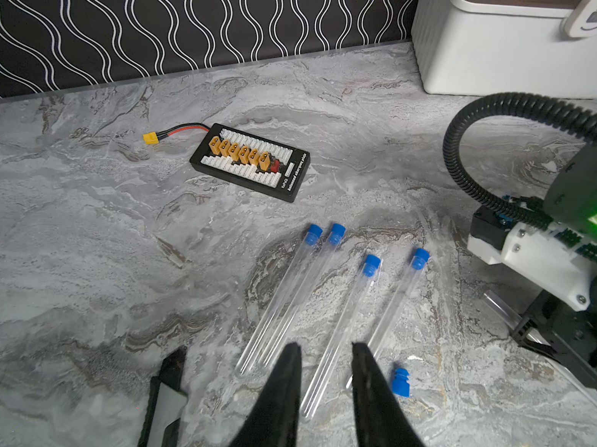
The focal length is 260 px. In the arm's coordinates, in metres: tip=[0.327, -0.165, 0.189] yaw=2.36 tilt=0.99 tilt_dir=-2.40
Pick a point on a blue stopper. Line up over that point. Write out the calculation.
Blue stopper: at (313, 233)
Where the gripper would land: (317, 367)
Offset right in the picture ≈ -0.007 m
Offset up in the picture ≈ 0.127 m
Picture right, in the arm's axes = (cos(yaw), sin(yaw)) = (cos(2.36), sin(2.36)) = (-0.710, 0.704)
Picture up, in the arm's axes = (-sin(yaw), cos(yaw)) = (-0.704, -0.710)
Move = offset right × picture right + offset up × picture up = -0.007 × (-0.710, 0.704) + 0.127 × (-0.704, -0.710) = (-0.084, -0.095) m
Target = tip + move = (0.327, -0.165) + (-0.084, -0.095) = (0.243, -0.260) m
Length of the move = √((-0.084)² + (-0.095)²) = 0.127 m
Lined up already (within 0.02 m)? 0.127 ≥ 0.02, so no
